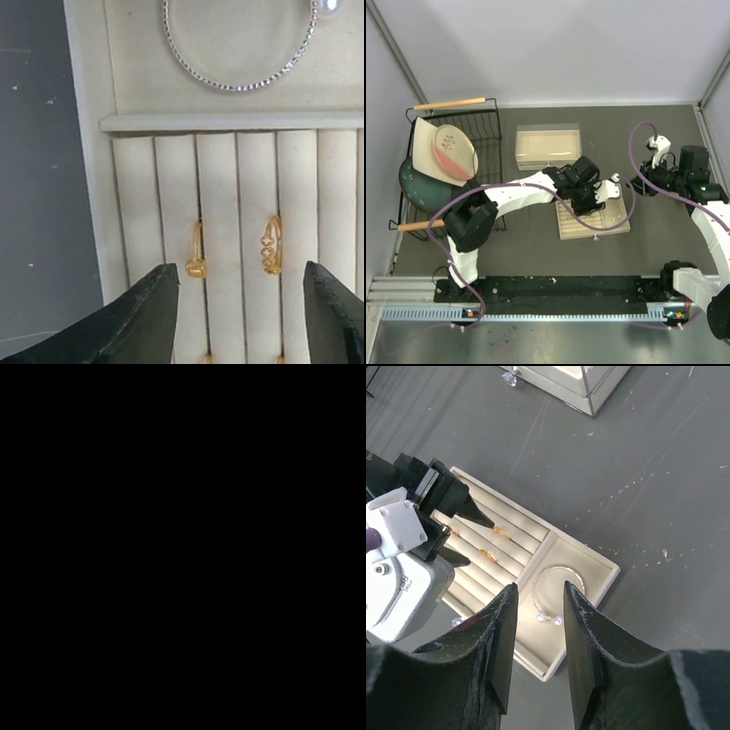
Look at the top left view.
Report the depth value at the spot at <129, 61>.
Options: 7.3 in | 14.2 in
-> 7.3 in
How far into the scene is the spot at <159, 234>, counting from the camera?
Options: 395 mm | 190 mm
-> 190 mm
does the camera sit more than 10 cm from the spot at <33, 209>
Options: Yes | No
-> Yes
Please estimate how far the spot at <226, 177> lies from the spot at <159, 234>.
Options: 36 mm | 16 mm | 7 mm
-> 36 mm
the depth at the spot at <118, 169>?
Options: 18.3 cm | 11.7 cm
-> 18.3 cm
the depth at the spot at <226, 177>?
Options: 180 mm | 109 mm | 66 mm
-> 180 mm
